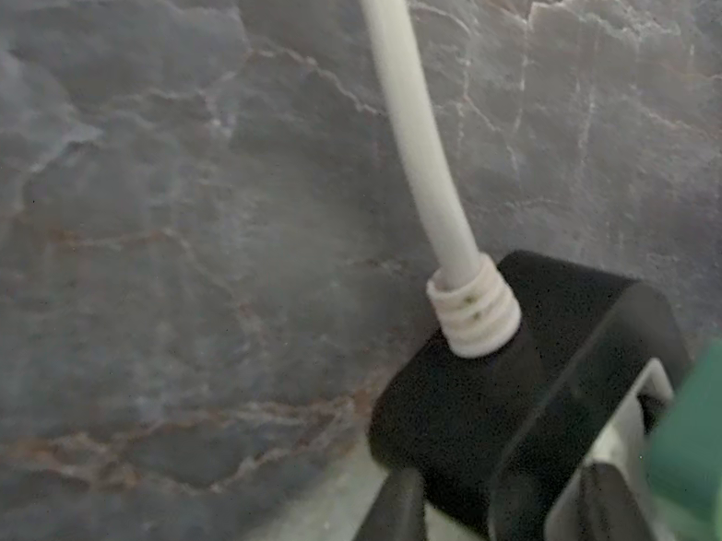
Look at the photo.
(1) How far away does the glossy black strip seen at (453,423) sit from the point where this was shot in millimetres? Tell me briefly.
Solution: It's about 100 millimeters away.
(2) Along the viewing direction, how far away is the spot at (160,485) in millimetres? Tell me briefly.
Solution: Estimated at 101 millimeters.
(3) So how far away from us is the spot at (74,345) in this picture in millimetres? Tell me briefly.
Solution: Estimated at 92 millimeters.
(4) At what distance from the camera does the spot at (198,137) appear in millimetres? Tell me briefly.
Solution: Its depth is about 94 millimeters.
